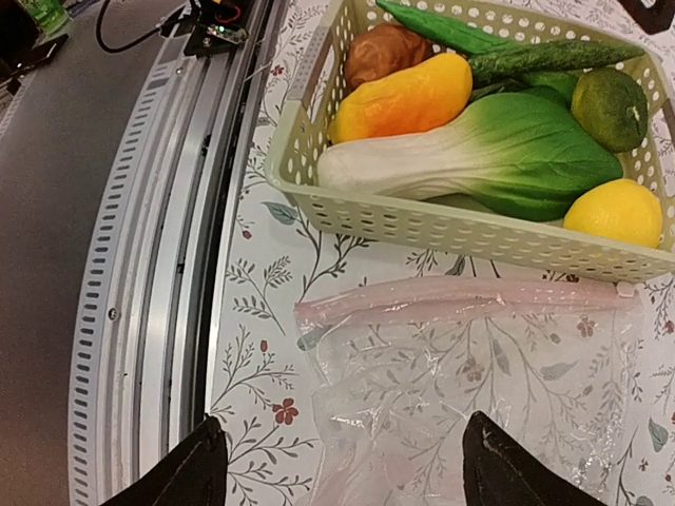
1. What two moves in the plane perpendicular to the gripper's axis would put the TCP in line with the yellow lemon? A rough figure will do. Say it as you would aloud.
Eighteen centimetres right; three centimetres up.
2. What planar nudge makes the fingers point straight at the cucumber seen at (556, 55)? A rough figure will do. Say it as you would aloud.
Seventeen centimetres right; thirteen centimetres up.
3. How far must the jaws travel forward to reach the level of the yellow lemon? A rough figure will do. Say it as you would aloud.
Eleven centimetres.
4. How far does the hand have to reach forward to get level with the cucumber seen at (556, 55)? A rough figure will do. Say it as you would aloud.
Twenty centimetres.
